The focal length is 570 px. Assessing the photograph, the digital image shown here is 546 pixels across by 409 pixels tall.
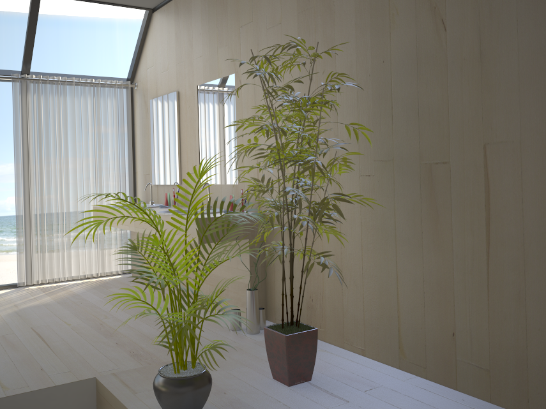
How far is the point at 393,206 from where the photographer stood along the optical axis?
303cm

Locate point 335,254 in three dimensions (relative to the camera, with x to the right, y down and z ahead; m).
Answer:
(0.38, 0.30, 3.45)

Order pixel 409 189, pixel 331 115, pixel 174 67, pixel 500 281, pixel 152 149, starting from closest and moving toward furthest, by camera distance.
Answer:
1. pixel 500 281
2. pixel 409 189
3. pixel 331 115
4. pixel 174 67
5. pixel 152 149

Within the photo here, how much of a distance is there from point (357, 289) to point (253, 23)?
2.06m

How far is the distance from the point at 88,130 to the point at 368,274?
3737 millimetres

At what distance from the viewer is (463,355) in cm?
272

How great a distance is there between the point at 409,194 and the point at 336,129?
26.5 inches

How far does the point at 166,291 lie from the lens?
522cm

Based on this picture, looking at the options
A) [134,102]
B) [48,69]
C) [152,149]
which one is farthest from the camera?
[48,69]

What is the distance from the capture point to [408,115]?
2905 mm

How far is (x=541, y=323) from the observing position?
239 centimetres

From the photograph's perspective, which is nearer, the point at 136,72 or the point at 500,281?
the point at 500,281

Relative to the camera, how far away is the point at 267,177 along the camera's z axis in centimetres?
403

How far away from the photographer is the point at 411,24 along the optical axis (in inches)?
112

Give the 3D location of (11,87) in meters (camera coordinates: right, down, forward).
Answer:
(-6.91, -3.10, 14.64)

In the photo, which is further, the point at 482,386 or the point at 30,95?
the point at 30,95

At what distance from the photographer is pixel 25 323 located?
4200 mm

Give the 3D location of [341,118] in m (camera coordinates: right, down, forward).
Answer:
(0.40, -0.51, 3.34)

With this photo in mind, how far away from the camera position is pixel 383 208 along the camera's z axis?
309cm

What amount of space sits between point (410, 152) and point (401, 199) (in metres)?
0.25

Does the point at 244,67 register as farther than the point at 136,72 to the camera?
No

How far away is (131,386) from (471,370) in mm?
1660

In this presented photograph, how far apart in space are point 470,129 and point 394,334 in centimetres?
118
